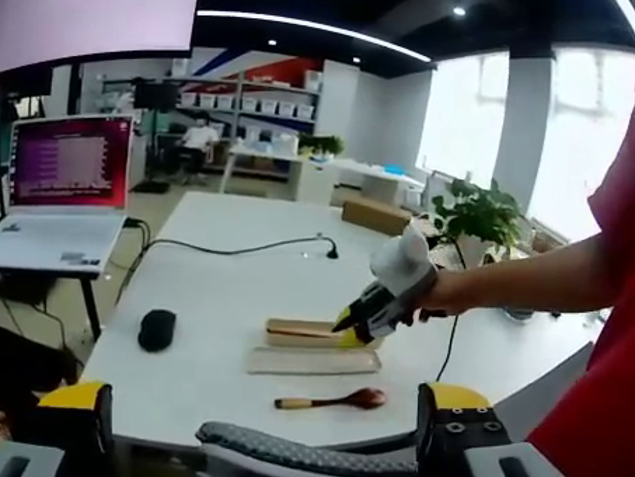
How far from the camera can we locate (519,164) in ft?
8.198

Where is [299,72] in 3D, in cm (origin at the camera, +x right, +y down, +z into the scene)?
(-28.2, -351.1, 556.7)

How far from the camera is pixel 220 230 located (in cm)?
93.0

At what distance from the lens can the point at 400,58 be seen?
15.497 feet

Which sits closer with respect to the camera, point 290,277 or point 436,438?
point 436,438

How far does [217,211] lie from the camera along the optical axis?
3.621 ft

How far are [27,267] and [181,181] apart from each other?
4.298 meters

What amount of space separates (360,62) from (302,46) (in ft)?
4.251

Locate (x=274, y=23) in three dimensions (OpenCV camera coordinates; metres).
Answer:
(-0.617, -3.823, 4.203)

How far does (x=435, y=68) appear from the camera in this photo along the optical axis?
4150 millimetres

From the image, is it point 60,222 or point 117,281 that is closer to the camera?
point 60,222

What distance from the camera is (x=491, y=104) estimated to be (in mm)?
2971

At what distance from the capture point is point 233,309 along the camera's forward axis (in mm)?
572

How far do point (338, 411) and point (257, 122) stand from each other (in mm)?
5956

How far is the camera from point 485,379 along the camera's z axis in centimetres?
50.4

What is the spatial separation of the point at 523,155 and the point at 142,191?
4.737m

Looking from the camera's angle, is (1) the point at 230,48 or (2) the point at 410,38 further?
(1) the point at 230,48

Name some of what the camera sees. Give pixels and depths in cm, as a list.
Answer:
- laptop (62, 192): 51.4 cm
